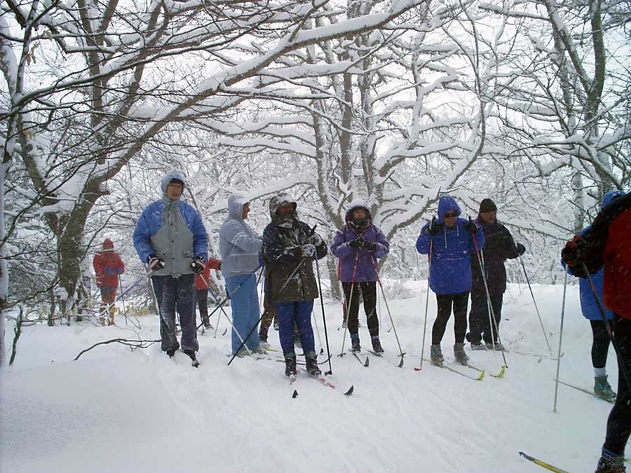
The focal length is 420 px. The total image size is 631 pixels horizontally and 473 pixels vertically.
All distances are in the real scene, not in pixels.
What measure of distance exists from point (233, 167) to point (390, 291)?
7624 mm

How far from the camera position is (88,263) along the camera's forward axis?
9297 mm

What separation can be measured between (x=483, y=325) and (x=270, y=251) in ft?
11.1

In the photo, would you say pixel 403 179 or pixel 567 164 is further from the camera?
pixel 403 179

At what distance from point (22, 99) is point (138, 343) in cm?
342

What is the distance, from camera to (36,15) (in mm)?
2518

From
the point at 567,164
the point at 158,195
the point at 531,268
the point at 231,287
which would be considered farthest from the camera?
the point at 531,268

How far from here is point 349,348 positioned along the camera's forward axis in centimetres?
598

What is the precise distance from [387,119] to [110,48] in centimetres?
901

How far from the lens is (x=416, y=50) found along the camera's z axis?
9.70 meters

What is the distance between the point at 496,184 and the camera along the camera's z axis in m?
13.2

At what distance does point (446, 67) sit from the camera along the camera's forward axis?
1032 centimetres

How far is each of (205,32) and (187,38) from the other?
655 mm

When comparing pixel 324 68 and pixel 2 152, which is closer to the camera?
pixel 2 152

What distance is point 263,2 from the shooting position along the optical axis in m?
4.30

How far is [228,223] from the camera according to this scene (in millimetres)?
5426

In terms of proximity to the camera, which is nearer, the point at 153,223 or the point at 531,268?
the point at 153,223

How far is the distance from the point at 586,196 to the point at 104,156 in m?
8.52

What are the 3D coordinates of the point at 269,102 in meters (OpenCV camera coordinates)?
(-1.00, -2.92, 9.05)

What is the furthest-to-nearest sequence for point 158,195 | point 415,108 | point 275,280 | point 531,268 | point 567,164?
point 531,268
point 158,195
point 415,108
point 567,164
point 275,280

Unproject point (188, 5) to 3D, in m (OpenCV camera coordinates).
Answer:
(-1.29, -2.36, 4.23)

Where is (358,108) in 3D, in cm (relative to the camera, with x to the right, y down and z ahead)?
(102, -303, 986)

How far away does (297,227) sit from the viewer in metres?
4.66
